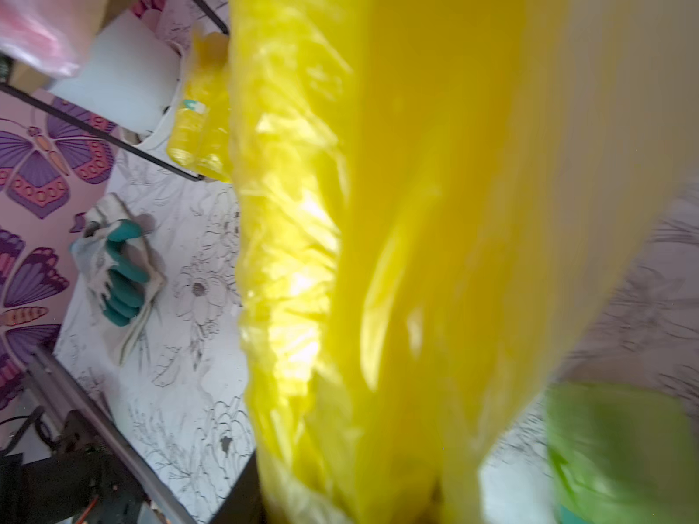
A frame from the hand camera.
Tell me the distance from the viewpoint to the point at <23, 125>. about 45.8 centimeters
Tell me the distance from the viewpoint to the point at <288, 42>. about 4.9 centimeters
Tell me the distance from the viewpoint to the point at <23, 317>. about 50.0 centimeters
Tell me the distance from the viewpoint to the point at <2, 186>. about 45.1 centimeters
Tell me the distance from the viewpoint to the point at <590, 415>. about 13.1 centimeters
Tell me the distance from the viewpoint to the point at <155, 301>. about 36.9 centimeters
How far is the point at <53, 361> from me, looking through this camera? about 47.8 centimeters
